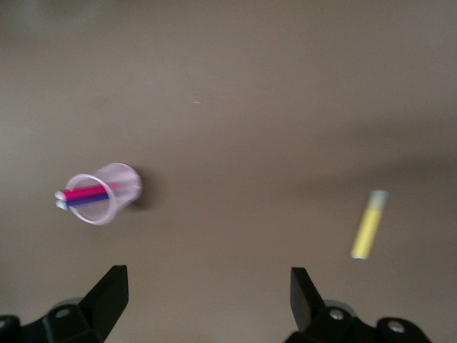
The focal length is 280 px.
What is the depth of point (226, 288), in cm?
58.4
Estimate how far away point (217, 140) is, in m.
0.505
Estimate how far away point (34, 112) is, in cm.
56.0
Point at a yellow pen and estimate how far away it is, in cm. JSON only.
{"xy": [378, 196], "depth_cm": 47.5}
